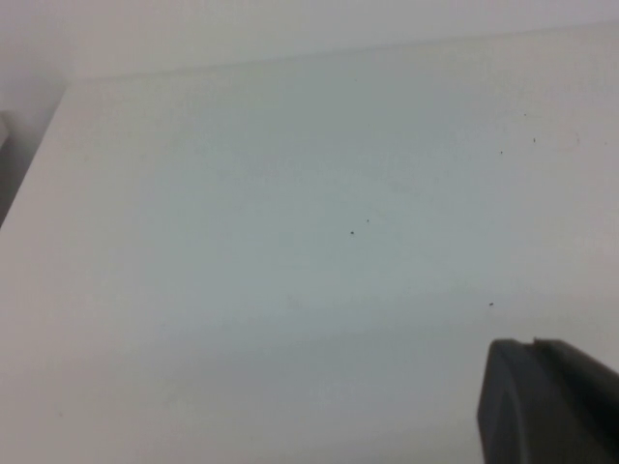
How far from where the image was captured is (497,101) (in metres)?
0.486

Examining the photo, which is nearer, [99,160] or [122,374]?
[122,374]

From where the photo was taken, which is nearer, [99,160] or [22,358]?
[22,358]

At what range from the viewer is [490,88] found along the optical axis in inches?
19.82

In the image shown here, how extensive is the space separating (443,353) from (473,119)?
23.9cm

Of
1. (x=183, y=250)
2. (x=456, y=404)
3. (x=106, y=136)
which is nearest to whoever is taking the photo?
(x=456, y=404)

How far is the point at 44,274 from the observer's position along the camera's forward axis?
1.237 ft

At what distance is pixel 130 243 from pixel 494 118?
0.291 meters

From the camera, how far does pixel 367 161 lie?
1.438ft

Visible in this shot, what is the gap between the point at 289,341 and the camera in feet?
1.024

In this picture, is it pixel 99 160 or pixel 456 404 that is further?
pixel 99 160

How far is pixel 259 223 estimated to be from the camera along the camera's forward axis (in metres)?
0.393

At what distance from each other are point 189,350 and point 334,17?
0.381 metres

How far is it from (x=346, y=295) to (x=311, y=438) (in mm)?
90

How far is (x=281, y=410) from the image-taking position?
0.280 m

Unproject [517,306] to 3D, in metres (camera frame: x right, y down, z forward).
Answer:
(0.109, 0.037, 0.314)

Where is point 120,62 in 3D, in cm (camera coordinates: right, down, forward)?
(-18.8, -17.2, 58.1)

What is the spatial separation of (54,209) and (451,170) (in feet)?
0.944

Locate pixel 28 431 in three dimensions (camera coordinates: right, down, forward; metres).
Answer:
(-0.137, 0.094, 0.287)

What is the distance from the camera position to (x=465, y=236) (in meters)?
0.362

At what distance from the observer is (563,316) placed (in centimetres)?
30.5

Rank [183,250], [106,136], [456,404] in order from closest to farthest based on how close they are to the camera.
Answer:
[456,404], [183,250], [106,136]

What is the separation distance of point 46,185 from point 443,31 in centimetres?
39.2
